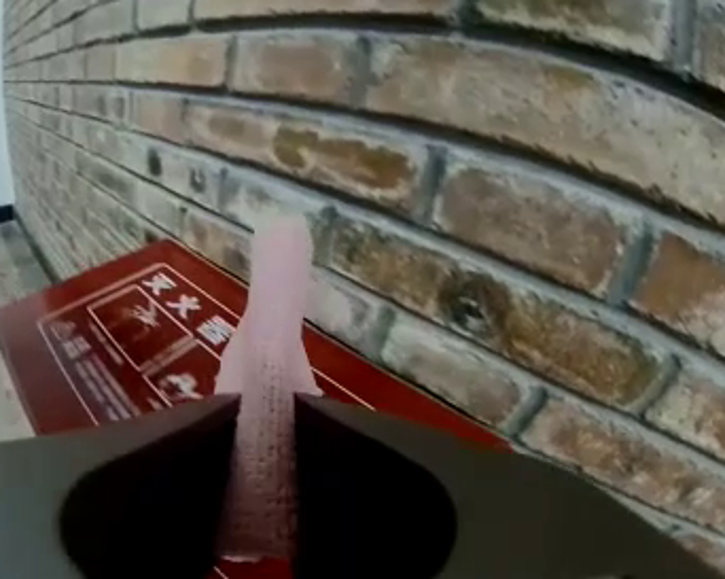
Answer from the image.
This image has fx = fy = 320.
Euclidean distance point (200, 168) to the box @ (113, 334) - 7.1 in
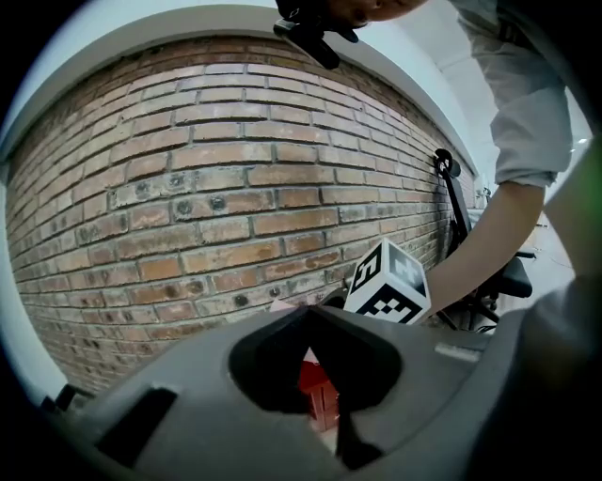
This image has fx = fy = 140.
Euclidean distance point (298, 198) to the brick wall @ (235, 188) - 6.1 in
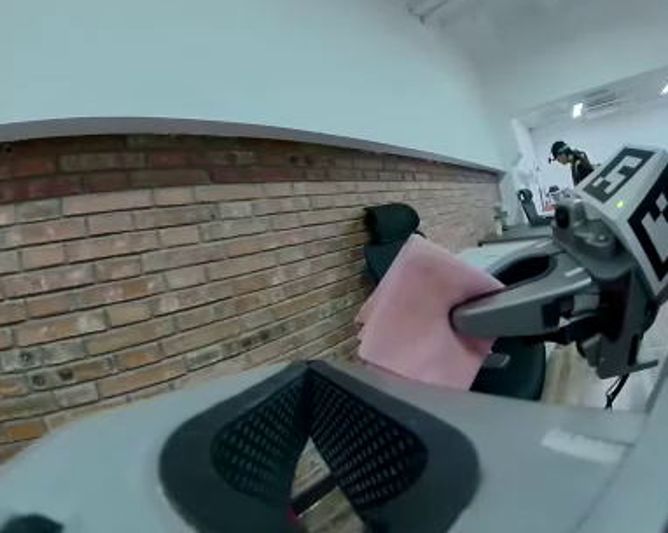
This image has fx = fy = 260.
Euclidean distance point (254, 112) to point (132, 318) - 26.5 in
